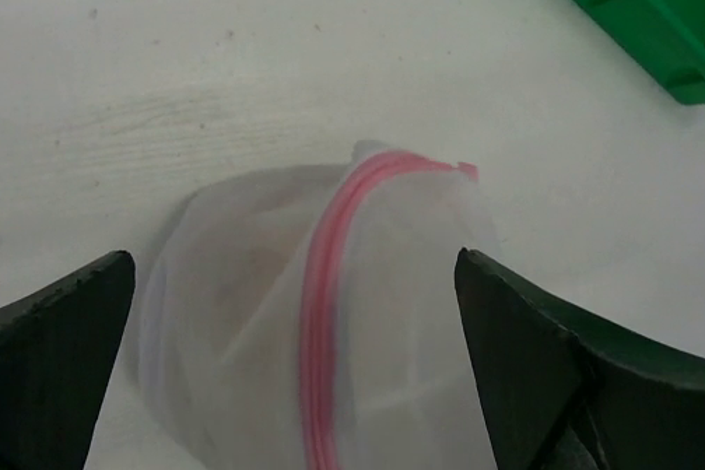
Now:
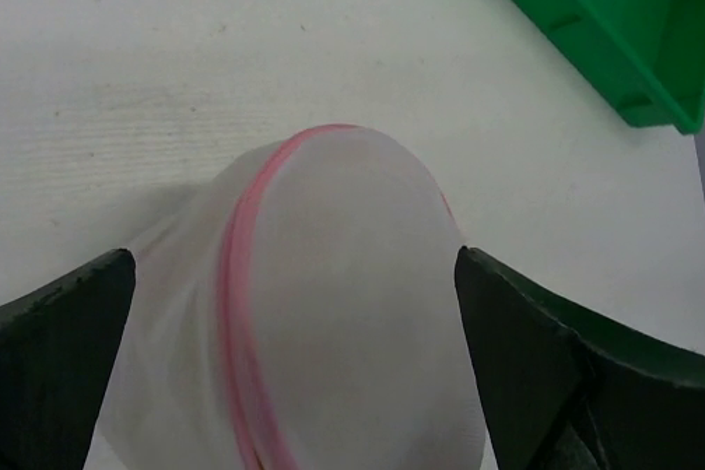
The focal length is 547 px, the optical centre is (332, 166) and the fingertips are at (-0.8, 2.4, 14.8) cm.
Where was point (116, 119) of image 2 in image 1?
[121, 143]
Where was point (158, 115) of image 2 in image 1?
[165, 135]
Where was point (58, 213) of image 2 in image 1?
[67, 247]
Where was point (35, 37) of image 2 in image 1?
[28, 63]
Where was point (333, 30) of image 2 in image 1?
[351, 26]
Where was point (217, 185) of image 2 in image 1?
[232, 207]
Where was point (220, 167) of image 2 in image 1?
[234, 185]
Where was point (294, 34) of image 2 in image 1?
[308, 35]
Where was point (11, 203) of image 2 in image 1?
[20, 235]
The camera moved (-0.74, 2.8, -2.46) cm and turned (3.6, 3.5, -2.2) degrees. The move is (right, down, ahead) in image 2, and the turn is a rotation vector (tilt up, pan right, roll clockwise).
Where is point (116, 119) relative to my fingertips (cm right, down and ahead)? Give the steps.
In image 1: (121, 143)
Lens distortion: small
Without the rotation = (121, 143) rotated by (-3.6, -3.5, 2.2) degrees = (82, 168)
Shift in y = 168 − 119 = 49 px
Pixels from centre = 168 − 166 = 2 px
Depth = (focal length × move down − pixels from centre × move ahead) ÷ shift = (547 × 2.8 − 2 × (-2.46)) ÷ 49 = (1531.6 − (-4.92)) ÷ 49 = 1536.52 ÷ 49 = 31.4 cm
Right of the camera = (x − centre x) × depth ÷ focal length = (116 − 332) × 31.4 ÷ 547 = -12.4 cm
Down from the camera = (y − centre y) × depth ÷ focal length = (119 − 166) × 31.4 ÷ 547 = -2.7 cm
Offset = (right, down, depth) − fingertips = (-12.4, -2.7, 31.4) − (-0.8, 2.4, 14.8) = (-11.6, -5.1, 16.6) cm
Between the fingers? no
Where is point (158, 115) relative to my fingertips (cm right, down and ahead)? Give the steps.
In image 1: (165, 135)
Lens distortion: small
Without the rotation = (165, 135) rotated by (-3.6, -3.5, 2.2) degrees = (129, 162)
Shift in y = 162 − 115 = 47 px
Pixels from centre = 162 − 166 = -4 px
Depth = (focal length × move down − pixels from centre × move ahead) ÷ shift = (547 × 2.8 − (-4) × (-2.46)) ÷ 47 = (1531.6 − 9.84) ÷ 47 = 1521.76 ÷ 47 = 32.4 cm
Right of the camera = (x − centre x) × depth ÷ focal length = (158 − 332) × 32.4 ÷ 547 = -10.3 cm
Down from the camera = (y − centre y) × depth ÷ focal length = (115 − 166) × 32.4 ÷ 547 = -3.0 cm
Offset = (right, down, depth) − fingertips = (-10.3, -3.0, 32.4) − (-0.8, 2.4, 14.8) = (-9.5, -5.4, 17.6) cm
Between the fingers? no
